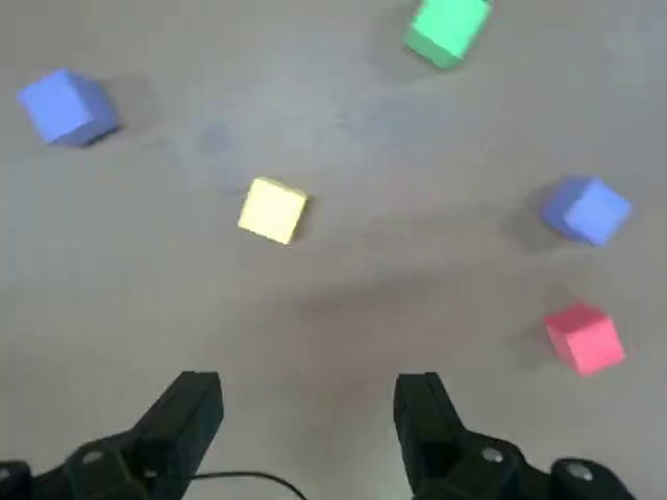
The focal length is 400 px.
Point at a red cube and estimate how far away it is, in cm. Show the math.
Location: (586, 338)
Edge pixels: (570, 306), (599, 370)
Size in the image = √((599 − 570)² + (370 − 306)²) = 70 px
True size ≈ 8.8 cm
Depth = focal length × true size ÷ size in the image = 400 × 8.8 ÷ 70 = 50.3 cm
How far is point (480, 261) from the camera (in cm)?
54.2
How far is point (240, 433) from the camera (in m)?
0.592
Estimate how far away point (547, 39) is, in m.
0.483
